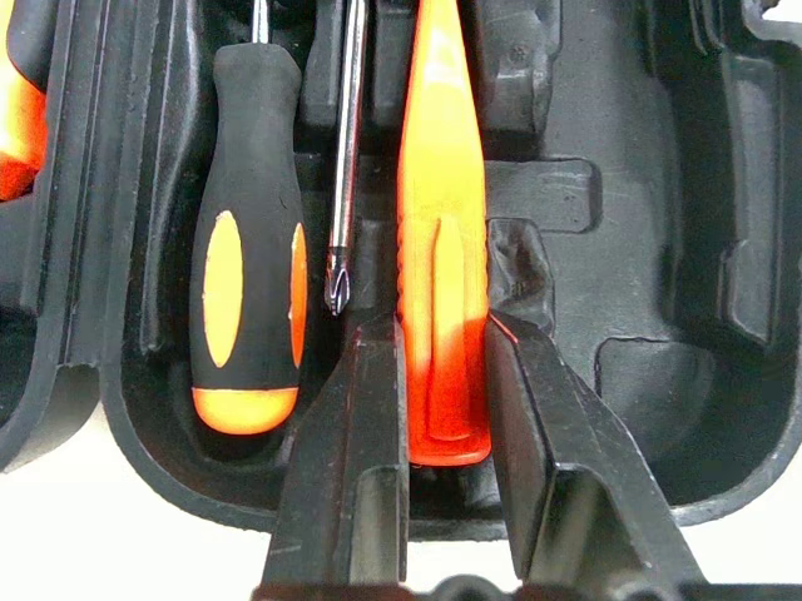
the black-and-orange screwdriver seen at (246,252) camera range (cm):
9.6
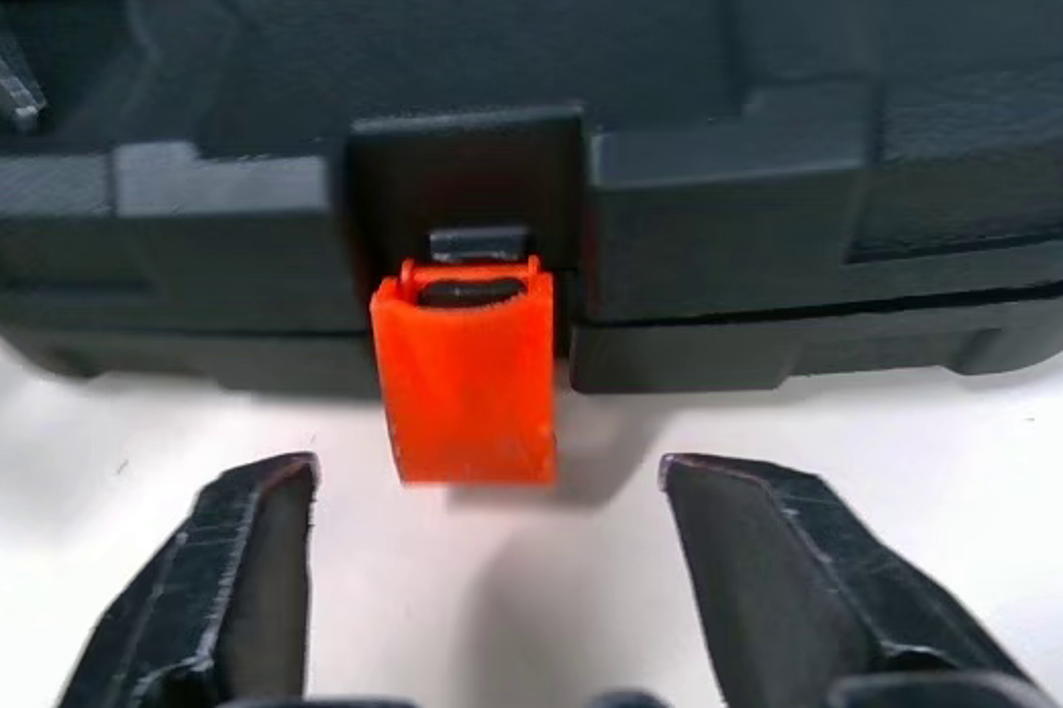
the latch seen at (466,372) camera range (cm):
12.2
